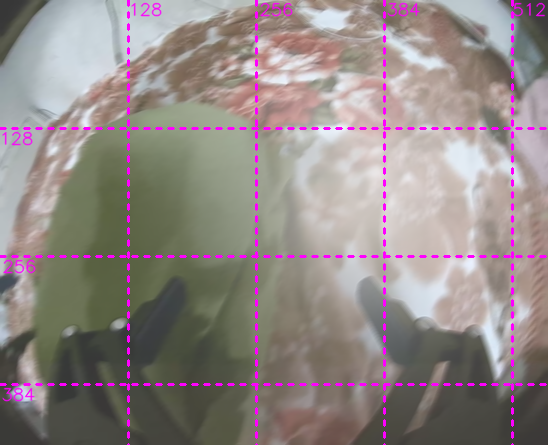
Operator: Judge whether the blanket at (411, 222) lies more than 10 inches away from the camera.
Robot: no
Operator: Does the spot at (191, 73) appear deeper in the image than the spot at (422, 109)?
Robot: yes
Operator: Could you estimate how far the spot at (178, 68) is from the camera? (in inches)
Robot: about 13.4 inches
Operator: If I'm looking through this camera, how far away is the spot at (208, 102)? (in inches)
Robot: about 11.5 inches
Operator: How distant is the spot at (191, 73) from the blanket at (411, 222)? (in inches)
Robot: about 17.8 inches
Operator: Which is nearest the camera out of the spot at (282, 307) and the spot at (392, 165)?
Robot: the spot at (282, 307)
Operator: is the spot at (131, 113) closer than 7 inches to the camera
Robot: no
